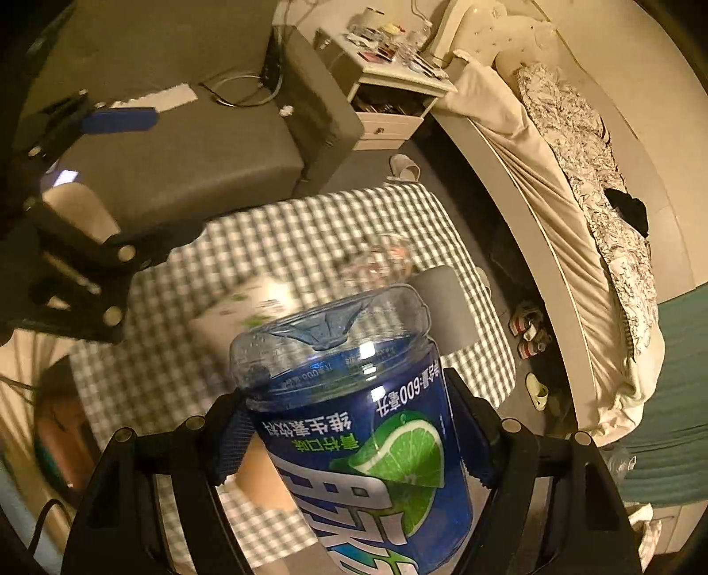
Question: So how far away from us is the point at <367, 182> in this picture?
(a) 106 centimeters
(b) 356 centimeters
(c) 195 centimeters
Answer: a

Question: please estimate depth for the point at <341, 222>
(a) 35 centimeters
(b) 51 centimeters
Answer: a

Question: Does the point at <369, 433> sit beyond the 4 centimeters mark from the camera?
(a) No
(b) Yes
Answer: b

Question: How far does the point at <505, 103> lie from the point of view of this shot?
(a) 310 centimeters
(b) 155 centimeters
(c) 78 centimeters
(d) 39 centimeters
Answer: c

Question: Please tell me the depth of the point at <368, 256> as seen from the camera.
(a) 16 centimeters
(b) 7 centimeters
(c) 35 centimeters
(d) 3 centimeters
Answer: c

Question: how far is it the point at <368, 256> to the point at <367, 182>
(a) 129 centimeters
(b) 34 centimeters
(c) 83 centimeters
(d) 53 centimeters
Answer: c

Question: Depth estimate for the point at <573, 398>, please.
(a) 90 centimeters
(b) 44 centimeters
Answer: a

